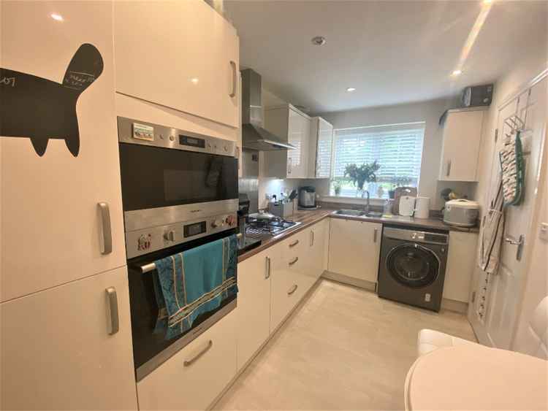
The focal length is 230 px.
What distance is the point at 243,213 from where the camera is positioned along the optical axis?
141cm

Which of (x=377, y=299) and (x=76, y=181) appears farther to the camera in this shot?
(x=377, y=299)

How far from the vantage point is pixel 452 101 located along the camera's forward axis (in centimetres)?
273

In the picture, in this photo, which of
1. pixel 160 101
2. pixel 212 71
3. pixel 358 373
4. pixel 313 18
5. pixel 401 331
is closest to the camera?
pixel 160 101

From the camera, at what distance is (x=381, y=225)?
8.59ft

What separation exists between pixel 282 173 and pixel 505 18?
1982 millimetres

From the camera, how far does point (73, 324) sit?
2.22ft

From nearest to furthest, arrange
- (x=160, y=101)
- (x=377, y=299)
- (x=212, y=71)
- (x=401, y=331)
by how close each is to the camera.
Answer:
(x=160, y=101)
(x=212, y=71)
(x=401, y=331)
(x=377, y=299)

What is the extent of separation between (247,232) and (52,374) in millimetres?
1333

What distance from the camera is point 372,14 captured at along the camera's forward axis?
1.36m

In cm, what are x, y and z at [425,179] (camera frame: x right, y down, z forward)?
(199, -34, 297)

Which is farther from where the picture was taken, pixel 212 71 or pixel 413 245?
pixel 413 245

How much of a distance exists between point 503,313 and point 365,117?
2.65 meters

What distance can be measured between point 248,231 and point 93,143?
4.43 feet

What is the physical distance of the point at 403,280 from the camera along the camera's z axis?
8.21 feet

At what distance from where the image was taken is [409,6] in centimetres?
128

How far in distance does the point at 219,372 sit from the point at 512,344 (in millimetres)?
1831

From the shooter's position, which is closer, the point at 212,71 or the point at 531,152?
the point at 212,71

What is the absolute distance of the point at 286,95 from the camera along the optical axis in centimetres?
274

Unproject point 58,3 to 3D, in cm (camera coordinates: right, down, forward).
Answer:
(-55, -52, 58)

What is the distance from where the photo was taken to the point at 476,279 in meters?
2.17

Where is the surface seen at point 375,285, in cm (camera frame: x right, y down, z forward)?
(124, 98, 279)

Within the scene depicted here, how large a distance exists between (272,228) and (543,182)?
5.80ft
